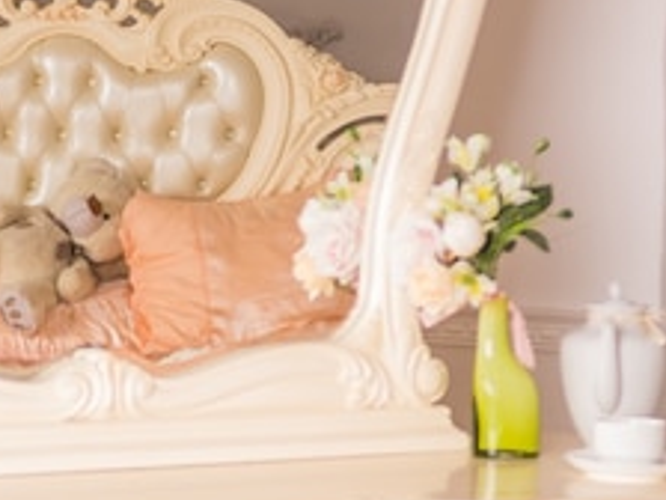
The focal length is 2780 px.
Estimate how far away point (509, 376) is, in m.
3.447
